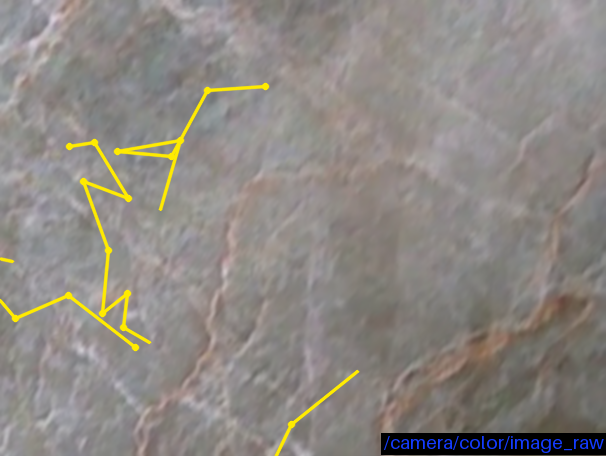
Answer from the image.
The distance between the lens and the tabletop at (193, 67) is 9.9 cm.
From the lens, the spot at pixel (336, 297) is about 9.7 cm away.
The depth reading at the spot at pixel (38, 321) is 11.9 cm.
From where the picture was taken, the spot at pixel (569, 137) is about 8.1 cm away.
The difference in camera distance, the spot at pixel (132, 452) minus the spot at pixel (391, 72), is 2.8 cm.
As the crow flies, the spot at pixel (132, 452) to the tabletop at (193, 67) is 4.8 cm.
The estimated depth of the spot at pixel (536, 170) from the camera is 8.3 cm.
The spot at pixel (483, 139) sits 8.5 cm from the camera.
